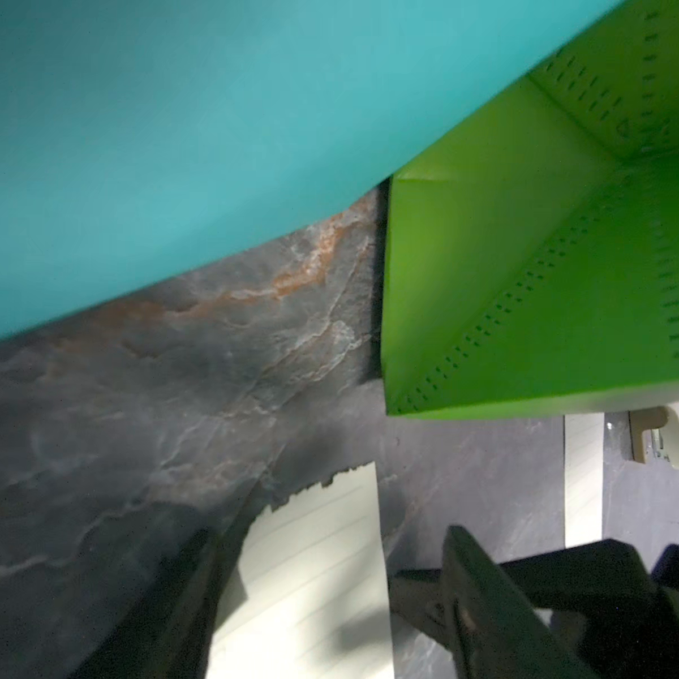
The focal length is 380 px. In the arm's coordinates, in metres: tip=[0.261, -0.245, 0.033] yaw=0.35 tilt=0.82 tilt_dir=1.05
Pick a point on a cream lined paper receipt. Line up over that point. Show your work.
Cream lined paper receipt: at (303, 611)
Where the gripper would land: (278, 522)
Error right in the image ≈ 0.009 m
Error up in the image ≈ -0.028 m
Image right, in the arm's axes = (cos(yaw), sin(yaw)) = (cos(0.35), sin(0.35)) = (0.939, 0.343)
Image up, in the arm's axes = (-sin(yaw), cos(yaw)) = (-0.343, 0.939)
Move = error right × image right + error up × image up = 0.009 × (0.939, 0.343) + (-0.028) × (-0.343, 0.939) = (0.018, -0.023) m
Target = tip + move = (0.261, -0.245) + (0.018, -0.023) = (0.279, -0.268) m
Length of the move = √(0.018² + (-0.023)²) = 0.029 m
Lined up before the move (within 0.02 m)? 0.029 ≥ 0.02, so no
